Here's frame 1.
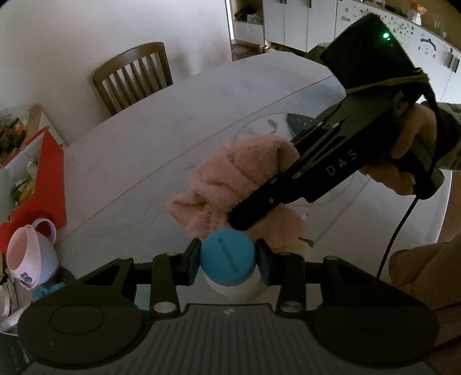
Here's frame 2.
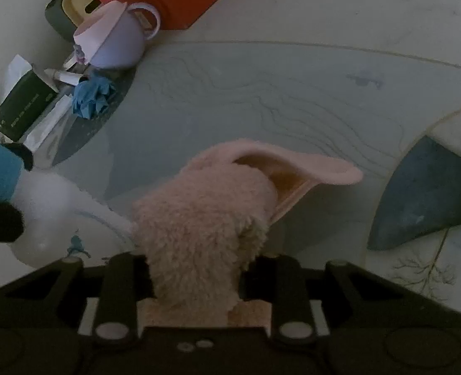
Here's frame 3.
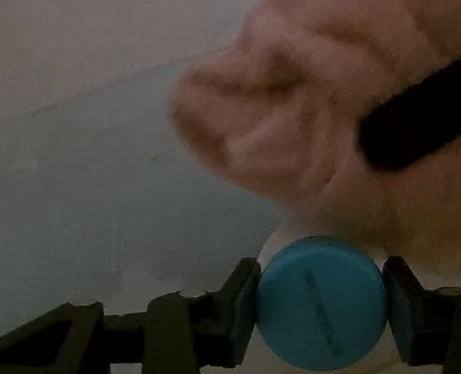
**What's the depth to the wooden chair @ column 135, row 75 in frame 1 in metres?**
1.038 m

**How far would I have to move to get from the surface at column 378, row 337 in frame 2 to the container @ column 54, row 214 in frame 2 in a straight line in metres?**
0.128 m

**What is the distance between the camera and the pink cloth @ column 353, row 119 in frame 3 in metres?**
0.141 m

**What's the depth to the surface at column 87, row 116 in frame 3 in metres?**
0.393 m

